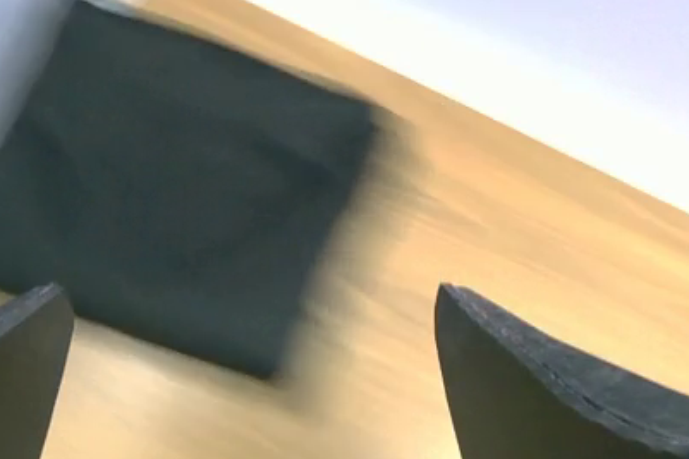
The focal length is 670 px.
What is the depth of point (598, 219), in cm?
45.0
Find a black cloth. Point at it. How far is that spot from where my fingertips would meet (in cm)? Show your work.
Where the fingertips would meet: pixel (251, 299), depth ≈ 14.9 cm
Black cloth: pixel (172, 177), depth ≈ 42.9 cm
Forward = object depth − fingertip depth = 42.9 − 14.9 = 28.0 cm
Right of the fingertips ≈ -6.1 cm
Down from the fingertips ≈ -4.7 cm
Straight-line distance = √(forward² + right² + down²) = √(28.0² + (-6.1)² + (-4.7)²) = 29.0 cm
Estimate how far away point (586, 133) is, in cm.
45.5
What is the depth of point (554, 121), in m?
0.457
